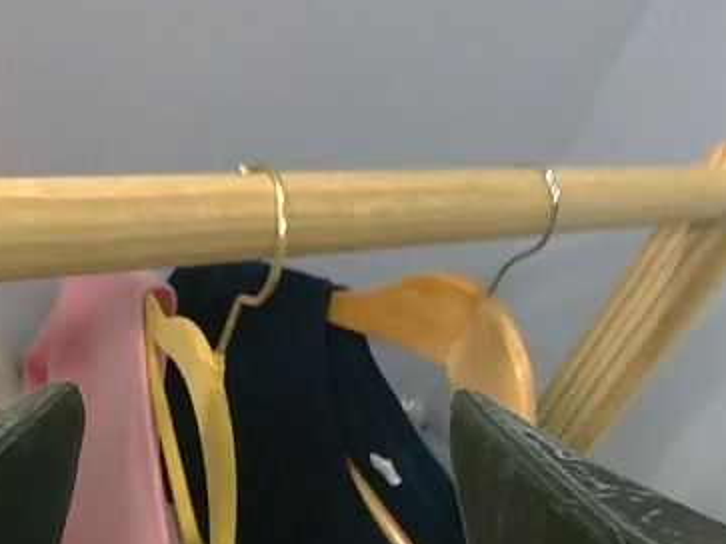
> In the actual world, point [335, 9] is how far from point [39, 257], in metres?
0.471 m
> In the actual world, point [407, 89] is how far from point [579, 333], in metres?
0.376 m
> In the actual world, point [19, 209] is how far from point [489, 35], in metres?
0.610 m
> Which one is farther, camera-wise: point [407, 89] or point [19, 209]?
point [407, 89]
> Is point [489, 35] less than 0.43 m out from the lens? True or false?
false
> Point [703, 79] is how far from the camera, in metres?
0.796 m
